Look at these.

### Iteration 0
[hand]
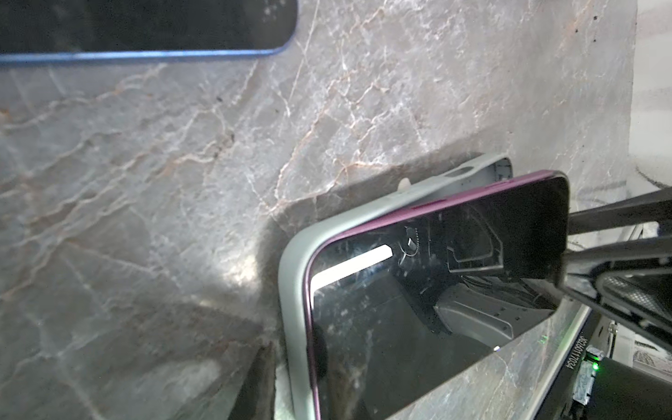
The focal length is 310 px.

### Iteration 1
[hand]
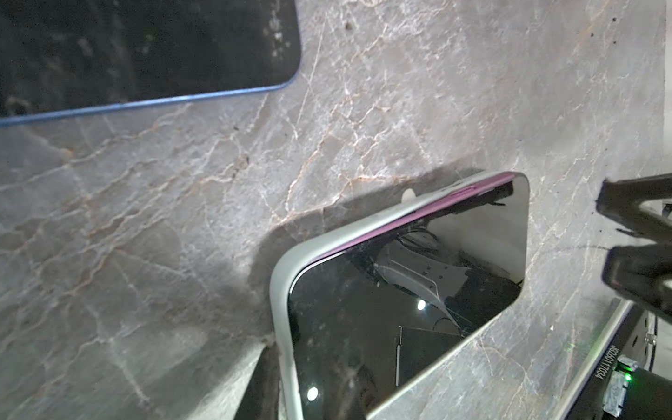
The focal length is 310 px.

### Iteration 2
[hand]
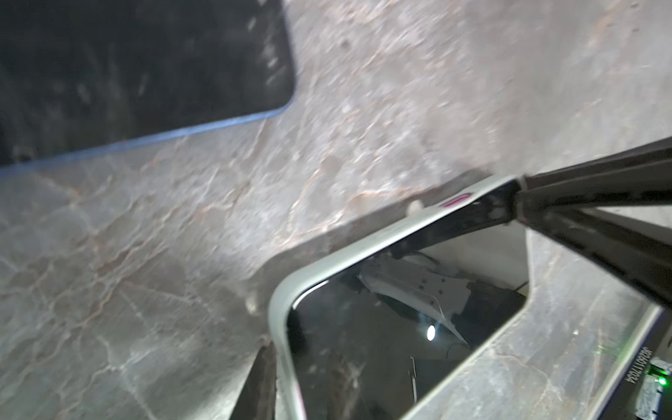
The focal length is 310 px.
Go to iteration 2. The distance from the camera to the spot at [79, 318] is 7.9 centimetres.
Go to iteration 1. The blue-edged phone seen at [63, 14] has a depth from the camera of 5.9 centimetres.
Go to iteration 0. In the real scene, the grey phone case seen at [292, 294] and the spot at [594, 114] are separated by 34.3 centimetres, point to point.
